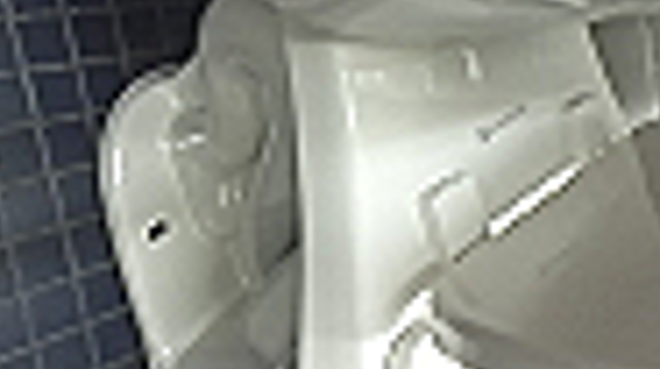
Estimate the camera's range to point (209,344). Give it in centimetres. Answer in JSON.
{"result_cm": 65.7}

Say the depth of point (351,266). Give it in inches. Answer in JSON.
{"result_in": 12.6}

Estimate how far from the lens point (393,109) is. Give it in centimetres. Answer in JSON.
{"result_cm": 33.3}

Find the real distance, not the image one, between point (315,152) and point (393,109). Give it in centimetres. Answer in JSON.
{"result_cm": 4.7}

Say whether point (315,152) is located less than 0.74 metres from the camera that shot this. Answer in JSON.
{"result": true}

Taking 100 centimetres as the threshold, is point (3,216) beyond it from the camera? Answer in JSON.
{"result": false}

